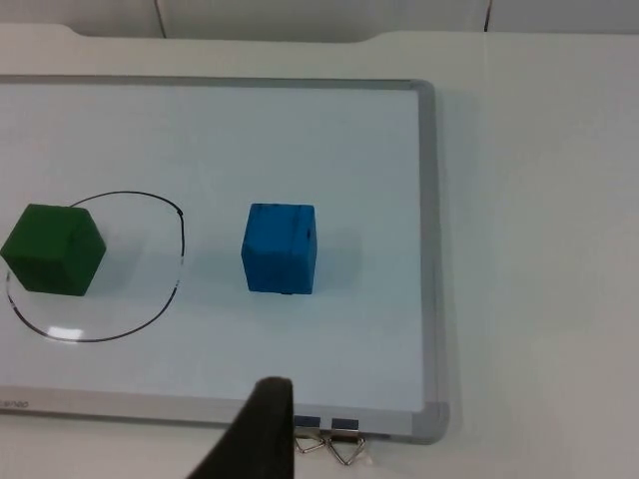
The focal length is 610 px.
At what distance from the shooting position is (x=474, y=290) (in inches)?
18.53

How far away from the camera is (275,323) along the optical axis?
17.84 inches

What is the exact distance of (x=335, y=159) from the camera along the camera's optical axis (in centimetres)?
56.8

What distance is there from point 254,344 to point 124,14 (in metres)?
0.517

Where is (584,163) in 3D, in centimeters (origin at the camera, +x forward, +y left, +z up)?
(55.7, -24.2, 8.5)

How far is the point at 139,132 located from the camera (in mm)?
608

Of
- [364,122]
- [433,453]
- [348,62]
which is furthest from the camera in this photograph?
[348,62]

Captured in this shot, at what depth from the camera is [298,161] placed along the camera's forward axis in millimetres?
568

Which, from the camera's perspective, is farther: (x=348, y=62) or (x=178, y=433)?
(x=348, y=62)

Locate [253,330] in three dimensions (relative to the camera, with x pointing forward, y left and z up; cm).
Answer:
(45.0, 4.8, -5.5)

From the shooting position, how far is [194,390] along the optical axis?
1.383 feet

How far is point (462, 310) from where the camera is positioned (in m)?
0.460

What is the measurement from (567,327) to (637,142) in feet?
0.764

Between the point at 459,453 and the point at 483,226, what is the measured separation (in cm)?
20.2

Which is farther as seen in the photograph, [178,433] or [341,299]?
[341,299]

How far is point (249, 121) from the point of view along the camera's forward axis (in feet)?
2.001

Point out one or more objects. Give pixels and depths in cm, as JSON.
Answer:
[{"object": "blue cube", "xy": [281, 249], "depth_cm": 43.3}]

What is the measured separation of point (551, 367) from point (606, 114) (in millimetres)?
303
